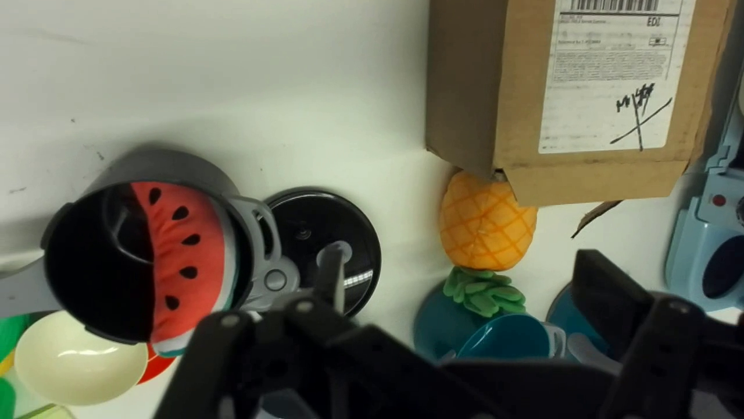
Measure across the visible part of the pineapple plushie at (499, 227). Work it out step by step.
Real span ~ 7.8 cm
Edge pixels: (440, 213), (532, 236)
Span in the image = sqrt((532 - 440)**2 + (236 - 213)**2) = 95 px
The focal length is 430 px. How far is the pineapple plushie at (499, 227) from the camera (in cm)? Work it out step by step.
Distance from the camera = focal length * real span / span in the image = 430 * 7.8 / 95 = 35.3 cm
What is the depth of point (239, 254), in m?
0.284
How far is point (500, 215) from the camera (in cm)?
33.5
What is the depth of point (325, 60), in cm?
32.2
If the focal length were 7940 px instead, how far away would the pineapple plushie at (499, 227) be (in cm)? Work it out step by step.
Distance from the camera = focal length * real span / span in the image = 7940 * 7.8 / 95 = 651.9 cm
